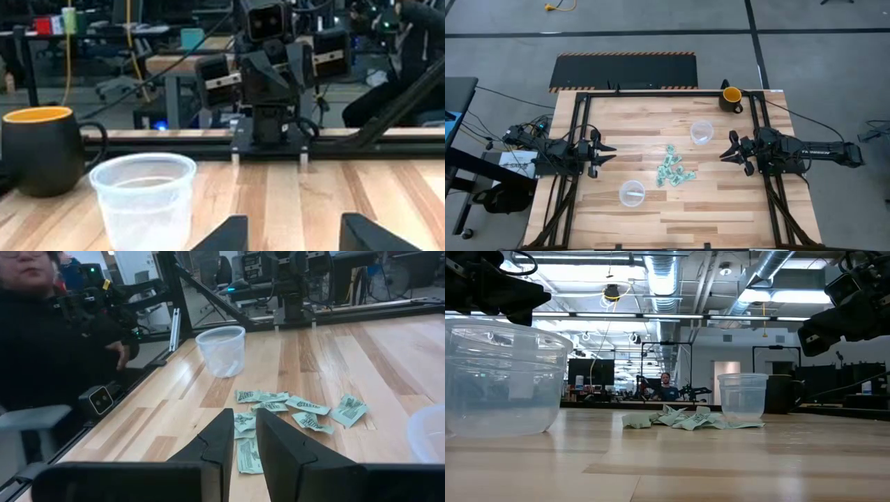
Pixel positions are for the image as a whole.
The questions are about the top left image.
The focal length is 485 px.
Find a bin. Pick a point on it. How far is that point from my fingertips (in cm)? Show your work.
Where the fingertips would meet: pixel (300, 237), depth ≈ 11.0 cm
Bin: pixel (148, 204), depth ≈ 45.3 cm
Ahead = object depth - fingertip depth = 45.3 - 11.0 = 34.3 cm
Right of the fingertips ≈ -11.0 cm
Down from the fingertips ≈ 2.9 cm
Total distance = √(ahead² + right² + down²) = √(34.3² + (-11.0)² + 2.9²) = 36.1 cm
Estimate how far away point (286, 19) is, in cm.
57.6
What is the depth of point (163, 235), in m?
0.47
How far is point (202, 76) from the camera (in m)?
0.58
